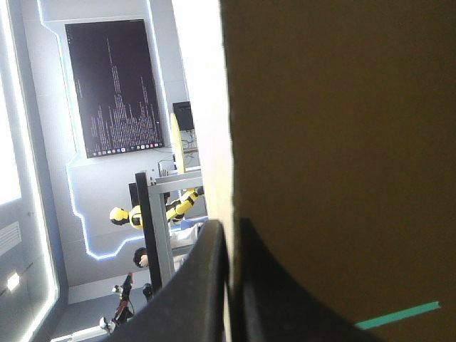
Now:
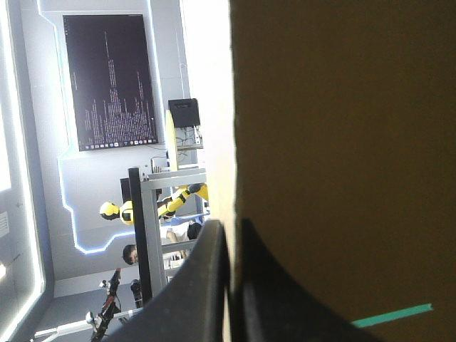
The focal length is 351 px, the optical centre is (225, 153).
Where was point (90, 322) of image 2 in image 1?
[104, 327]
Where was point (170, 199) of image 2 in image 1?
[178, 201]
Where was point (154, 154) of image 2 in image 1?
[161, 157]
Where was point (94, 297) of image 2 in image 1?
[107, 302]
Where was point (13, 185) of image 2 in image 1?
[24, 194]
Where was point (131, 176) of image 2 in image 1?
[138, 181]
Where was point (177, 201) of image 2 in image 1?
[186, 204]
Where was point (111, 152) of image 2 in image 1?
[118, 158]
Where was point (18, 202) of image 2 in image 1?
[29, 211]
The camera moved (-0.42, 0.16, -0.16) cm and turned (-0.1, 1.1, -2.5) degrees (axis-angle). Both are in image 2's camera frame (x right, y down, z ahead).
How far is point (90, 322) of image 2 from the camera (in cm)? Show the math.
Same point in image 1: (104, 327)
Lens distortion: small
With the camera's turn undone = (104, 327) rotated by (0.1, -1.1, 2.5) degrees = (89, 322)
Shift in x = 89 - 90 = -1 px, too small to triangulate
Depth: about 183.6 cm
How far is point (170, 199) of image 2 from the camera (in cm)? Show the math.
Same point in image 1: (178, 201)
Lens distortion: small
With the camera's turn undone = (178, 201) rotated by (0.1, -1.1, 2.5) degrees = (169, 198)
Shift in x = 169 - 170 = -1 px, too small to triangulate
Depth: about 332.3 cm
